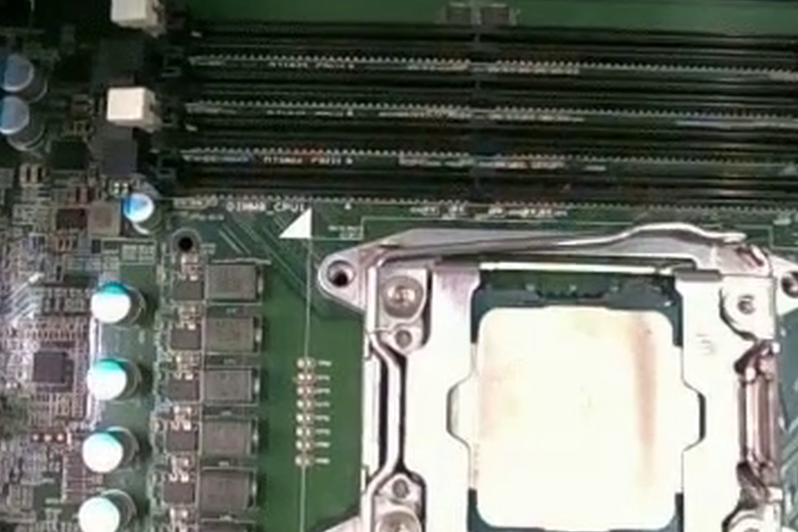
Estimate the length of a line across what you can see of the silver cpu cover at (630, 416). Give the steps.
Actual size ≈ 8.2 cm
Edge pixels: (363, 422), (776, 414)
Size in the image = sqrt((776 - 363)^2 + (422 - 414)^2) = 413 px
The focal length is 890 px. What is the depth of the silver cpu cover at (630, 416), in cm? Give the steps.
Distance = focal length * actual size / size in the image = 890 * 8.2 / 413 = 17.7 cm
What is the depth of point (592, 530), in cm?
17.1
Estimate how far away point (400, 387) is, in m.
0.176
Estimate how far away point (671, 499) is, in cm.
17.2
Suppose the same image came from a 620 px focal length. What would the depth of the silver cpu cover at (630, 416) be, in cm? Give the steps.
Distance = focal length * actual size / size in the image = 620 * 8.2 / 413 = 12.3 cm
